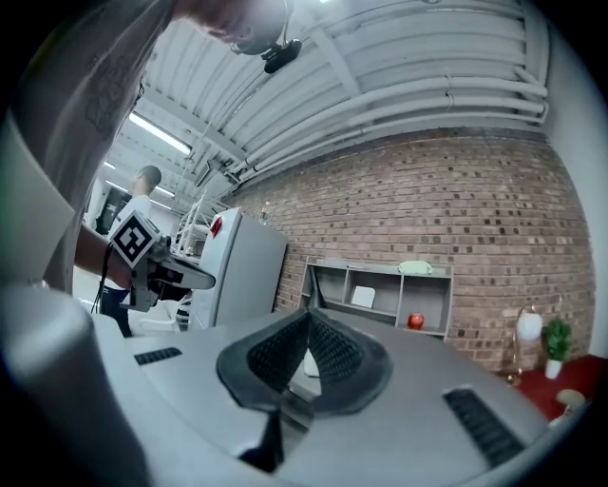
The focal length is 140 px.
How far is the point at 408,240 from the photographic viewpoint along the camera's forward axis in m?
0.798

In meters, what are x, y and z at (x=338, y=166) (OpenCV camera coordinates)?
(0.291, -0.734, 1.340)

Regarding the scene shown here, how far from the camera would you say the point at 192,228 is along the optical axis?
1.547 meters

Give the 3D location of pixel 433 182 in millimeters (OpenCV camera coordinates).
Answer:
(869, -404, 778)

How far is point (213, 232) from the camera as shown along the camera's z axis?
997mm

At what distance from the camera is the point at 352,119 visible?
1.030 m

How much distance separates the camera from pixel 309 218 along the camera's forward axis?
4.404ft

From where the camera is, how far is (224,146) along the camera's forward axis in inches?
70.68

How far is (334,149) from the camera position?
1.459m

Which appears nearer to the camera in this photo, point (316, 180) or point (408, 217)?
point (408, 217)

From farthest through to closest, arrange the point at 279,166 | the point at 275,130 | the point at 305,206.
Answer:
the point at 279,166 → the point at 275,130 → the point at 305,206

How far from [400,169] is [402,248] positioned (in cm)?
63.9

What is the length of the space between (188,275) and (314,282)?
28.85 inches

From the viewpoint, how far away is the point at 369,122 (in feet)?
3.788

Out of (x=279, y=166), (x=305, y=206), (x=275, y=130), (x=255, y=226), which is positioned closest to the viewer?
(x=255, y=226)

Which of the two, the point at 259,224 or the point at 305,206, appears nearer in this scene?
the point at 259,224

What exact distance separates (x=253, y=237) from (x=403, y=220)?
1.065m

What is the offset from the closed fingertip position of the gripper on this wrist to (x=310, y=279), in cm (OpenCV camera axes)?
(1.0, 23.8, 92.8)

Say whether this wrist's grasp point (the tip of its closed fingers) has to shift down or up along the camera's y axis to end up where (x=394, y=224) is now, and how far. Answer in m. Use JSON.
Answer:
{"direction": "up", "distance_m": 0.159}

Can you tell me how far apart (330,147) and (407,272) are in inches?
59.18

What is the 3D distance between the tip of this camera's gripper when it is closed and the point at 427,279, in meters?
0.895

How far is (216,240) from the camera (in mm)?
968

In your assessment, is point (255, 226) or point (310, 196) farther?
point (310, 196)

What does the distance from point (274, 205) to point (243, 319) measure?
131.9 cm

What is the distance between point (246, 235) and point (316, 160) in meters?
1.216

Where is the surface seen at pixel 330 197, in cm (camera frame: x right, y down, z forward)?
(18.6, -38.8, 127.6)

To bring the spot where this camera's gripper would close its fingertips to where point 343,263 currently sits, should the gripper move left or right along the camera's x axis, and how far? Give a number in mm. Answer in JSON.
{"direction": "right", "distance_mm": 234}
